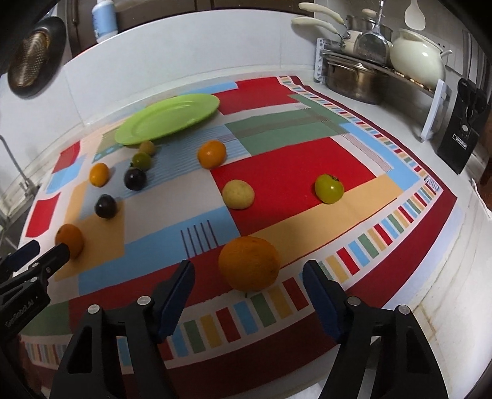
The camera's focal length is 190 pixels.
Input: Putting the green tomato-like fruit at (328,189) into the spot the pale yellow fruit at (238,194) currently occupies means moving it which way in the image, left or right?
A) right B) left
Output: B
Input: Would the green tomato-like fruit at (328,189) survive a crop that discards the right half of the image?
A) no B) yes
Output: A
